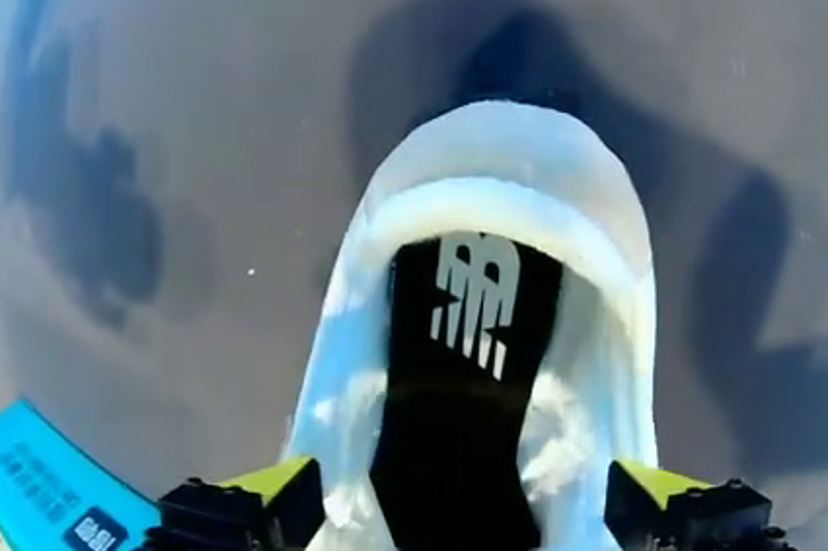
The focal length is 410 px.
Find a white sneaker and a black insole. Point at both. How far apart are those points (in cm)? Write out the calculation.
White sneaker: at (476, 390), depth ≈ 14.9 cm
Black insole: at (476, 293), depth ≈ 14.1 cm
Difference across the image ≈ 3.5 cm
Depth difference = 14.9 − 14.1 = 0.8 cm
Distance = √(difference across the image² + depth difference²) = √(3.5² + 0.8²) = 3.6 cm
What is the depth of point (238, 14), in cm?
15.2
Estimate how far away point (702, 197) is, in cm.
16.0
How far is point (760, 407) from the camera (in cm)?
18.5
